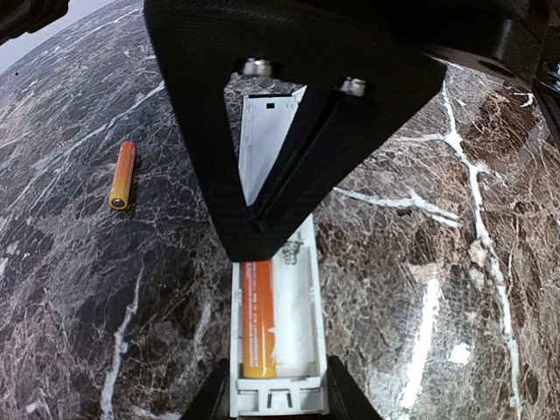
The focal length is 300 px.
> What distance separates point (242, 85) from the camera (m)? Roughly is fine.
Approximately 0.20 metres.
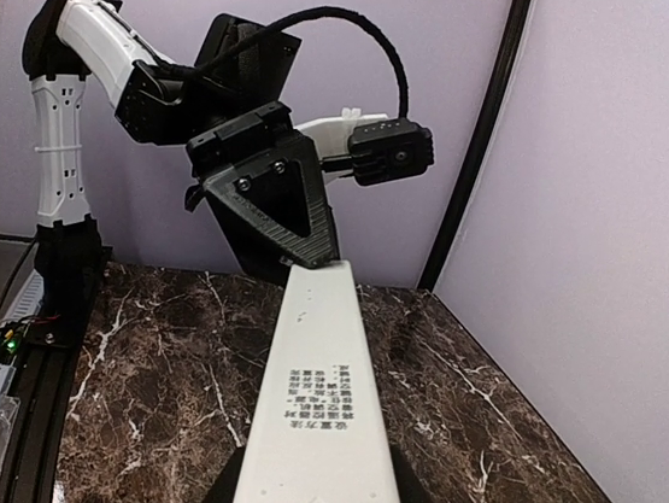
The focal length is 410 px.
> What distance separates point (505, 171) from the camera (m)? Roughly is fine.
Approximately 0.82 metres.
